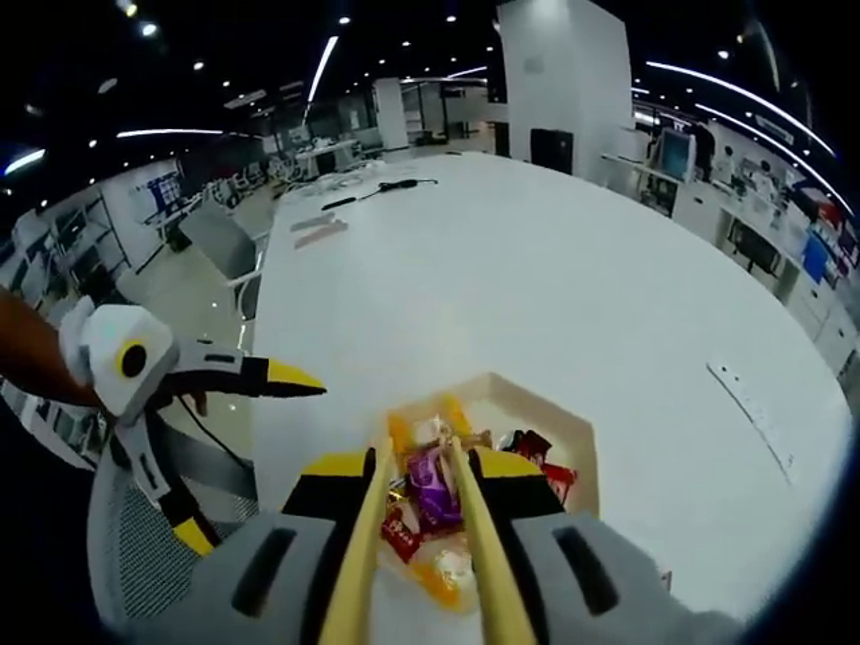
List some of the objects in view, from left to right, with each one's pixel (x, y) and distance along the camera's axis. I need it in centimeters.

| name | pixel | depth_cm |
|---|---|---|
| gray mesh chair | [233, 251] | 109.5 |
| red wrapped candy | [405, 543] | 17.2 |
| purple wrapped candy | [438, 508] | 18.6 |
| red wrapped candy | [561, 479] | 19.6 |

